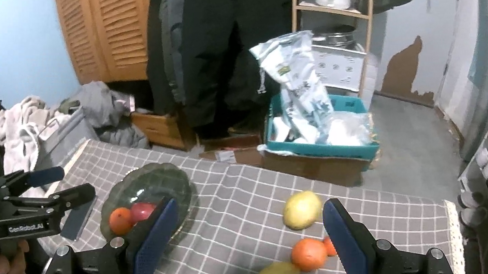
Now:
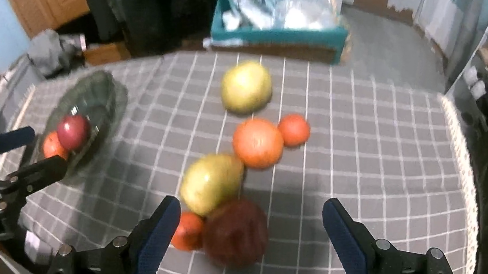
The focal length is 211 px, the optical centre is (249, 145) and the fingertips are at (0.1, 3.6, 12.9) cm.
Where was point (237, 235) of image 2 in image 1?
out of view
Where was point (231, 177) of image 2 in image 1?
out of view
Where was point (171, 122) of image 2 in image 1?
[241, 229]
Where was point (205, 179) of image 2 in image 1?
out of view
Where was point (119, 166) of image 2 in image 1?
[197, 259]
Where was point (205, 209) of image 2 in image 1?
out of view
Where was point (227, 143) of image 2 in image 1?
[285, 250]
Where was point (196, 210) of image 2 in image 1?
out of view
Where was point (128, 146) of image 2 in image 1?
[205, 244]
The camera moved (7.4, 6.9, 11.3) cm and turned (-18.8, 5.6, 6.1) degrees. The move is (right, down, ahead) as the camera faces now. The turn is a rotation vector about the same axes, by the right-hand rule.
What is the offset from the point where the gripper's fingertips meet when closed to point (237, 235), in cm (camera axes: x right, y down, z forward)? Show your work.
Same point in image 1: out of view, so can't triangulate
Depth ≈ 17.4 cm
Right of the camera ≈ -1.1 cm
Down from the camera ≈ 8.0 cm
From the fingertips = (right, down, depth) - fingertips = (-1.1, 8.0, 17.4) - (0.1, 3.6, 12.9) = (-1.2, 4.4, 4.5) cm
Between the fingers? no
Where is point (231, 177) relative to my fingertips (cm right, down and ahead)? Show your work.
Same point in image 1: out of view, so can't triangulate
Depth ≈ 22.1 cm
Right of the camera = (x - centre x) × depth / focal length = (231 - 249) × 22.1 / 211 = -1.9 cm
Down from the camera = (y - centre y) × depth / focal length = (177 - 145) × 22.1 / 211 = 3.4 cm
From the fingertips = (right, down, depth) - fingertips = (-1.9, 3.4, 22.1) - (0.1, 3.6, 12.9) = (-2.0, -0.2, 9.2) cm
Between the fingers? no
